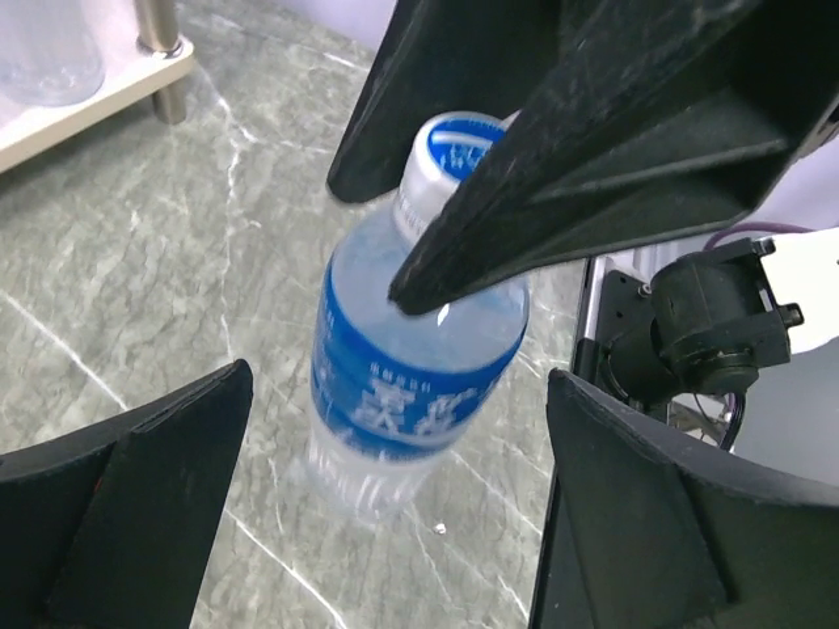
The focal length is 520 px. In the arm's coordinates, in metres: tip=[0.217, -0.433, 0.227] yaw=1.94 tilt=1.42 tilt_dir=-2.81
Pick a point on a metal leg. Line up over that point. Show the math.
Metal leg: pixel (167, 36)
Where the gripper would land: (397, 378)
Offset right in the image ≈ -0.148 m
Offset up in the image ≈ 0.287 m
Image right, in the arm's axes = (cos(yaw), sin(yaw)) = (cos(1.94), sin(1.94)) = (-0.361, 0.933)
Image up, in the arm's axes = (-sin(yaw), cos(yaw)) = (-0.933, -0.361)
Move = offset right * image right + offset up * image up = -0.148 * (-0.361, 0.933) + 0.287 * (-0.933, -0.361) = (-0.214, -0.242) m
Target = tip + move = (0.217, -0.433) + (-0.214, -0.242) = (0.003, -0.675) m
Distance to move = sqrt((-0.214)^2 + (-0.242)^2) = 0.323 m
Lined up before the move (within 0.02 m)? 0.323 >= 0.02, so no
